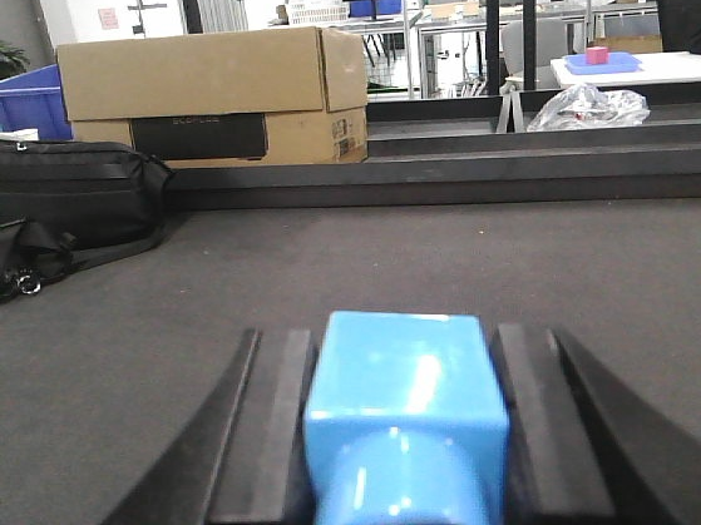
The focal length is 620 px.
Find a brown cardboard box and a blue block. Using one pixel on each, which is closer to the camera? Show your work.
Brown cardboard box: at (257, 98), depth ≈ 99.1 cm
Blue block: at (405, 415), depth ≈ 8.4 cm
Depths: 8.4 < 99.1
Answer: blue block
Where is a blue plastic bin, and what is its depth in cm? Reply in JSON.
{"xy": [31, 104], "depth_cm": 166.7}
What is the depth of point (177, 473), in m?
0.08
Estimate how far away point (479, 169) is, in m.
0.94
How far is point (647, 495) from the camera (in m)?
0.07
